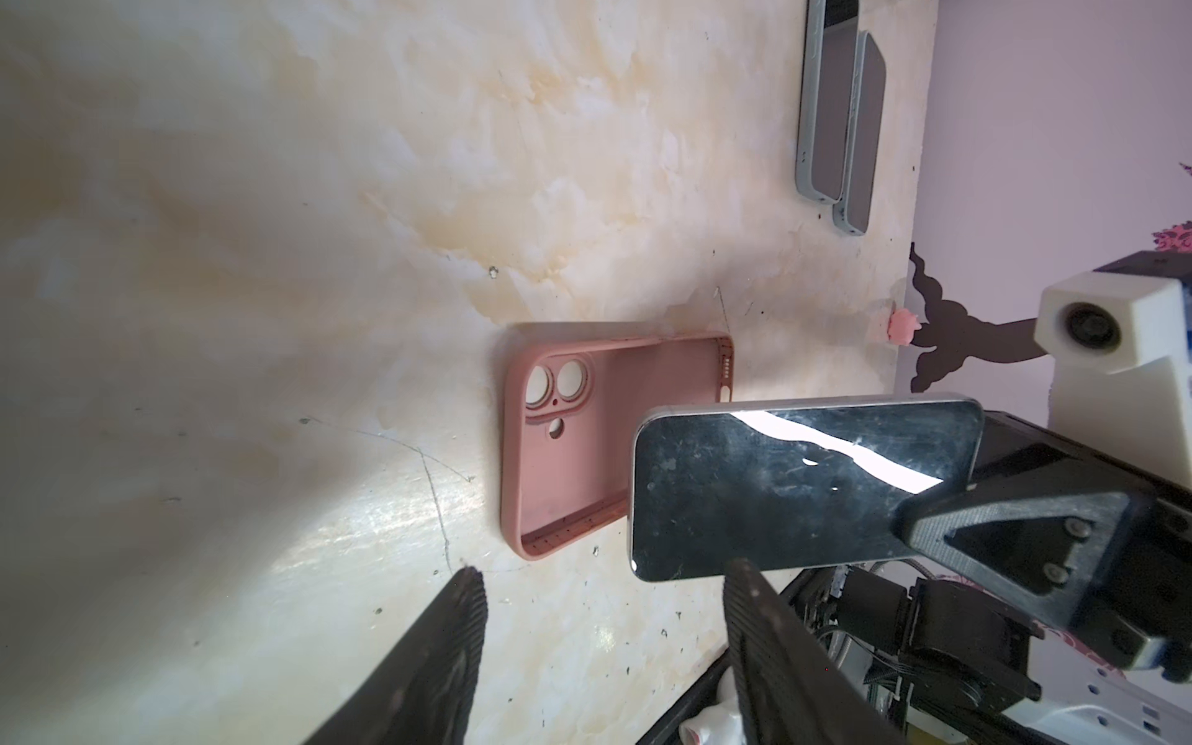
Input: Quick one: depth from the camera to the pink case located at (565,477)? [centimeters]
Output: 17.0cm
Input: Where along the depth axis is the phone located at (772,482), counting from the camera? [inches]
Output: 6.4in
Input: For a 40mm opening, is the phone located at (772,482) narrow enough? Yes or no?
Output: no
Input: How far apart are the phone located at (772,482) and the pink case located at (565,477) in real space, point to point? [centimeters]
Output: 8.2cm
